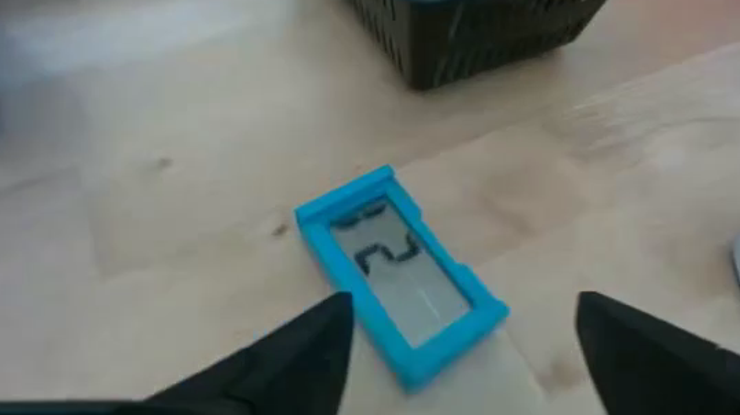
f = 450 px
Query: What horizontal-and-vertical displacement aligns the gripper with the black tray near (475, 26)?
A. right: 0.8 centimeters, up: 6.9 centimeters
B. right: 0.8 centimeters, down: 6.9 centimeters
Result: A.
Query: Estimate the straight-line distance from the gripper tips to the flat blue rectangle near (396, 274).
A. 2.8 centimeters
B. 5.1 centimeters
C. 9.4 centimeters
Result: A.
Query: The black tray near (475, 26): how far in front of the fingers, along the direction the hand points?
A. 7.5 centimeters
B. 4.0 centimeters
Result: A.
